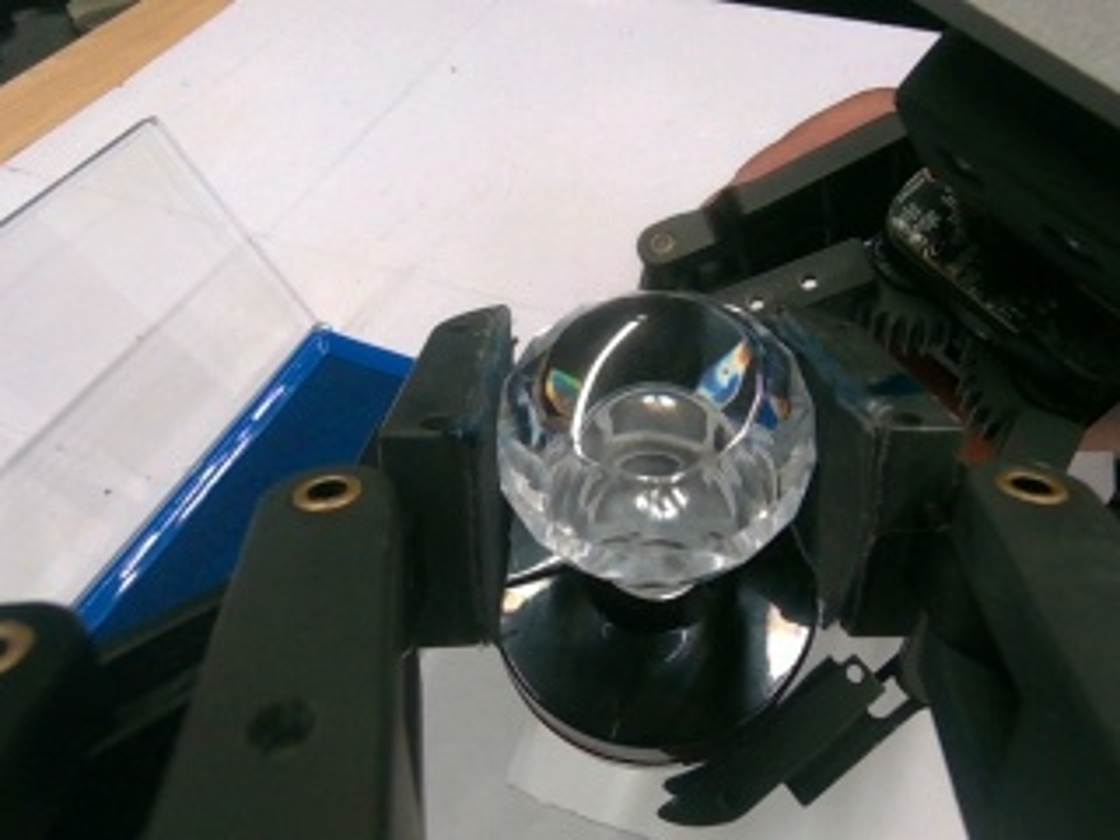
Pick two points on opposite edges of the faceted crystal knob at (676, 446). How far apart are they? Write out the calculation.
Real span ~ 3.6 cm
Edge pixels: (502, 446), (813, 446)
Span in pixels = 813 - 502 = 311 px
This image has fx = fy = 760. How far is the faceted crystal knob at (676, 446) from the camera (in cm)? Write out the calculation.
Distance = focal length * real span / span in pixels = 760 * 3.6 / 311 = 8.8 cm
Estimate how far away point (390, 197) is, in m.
0.348
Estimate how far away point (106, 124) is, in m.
0.384
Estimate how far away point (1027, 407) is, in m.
0.127
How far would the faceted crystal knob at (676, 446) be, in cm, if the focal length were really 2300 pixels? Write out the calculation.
Distance = focal length * real span / span in pixels = 2300 * 3.6 / 311 = 26.6 cm
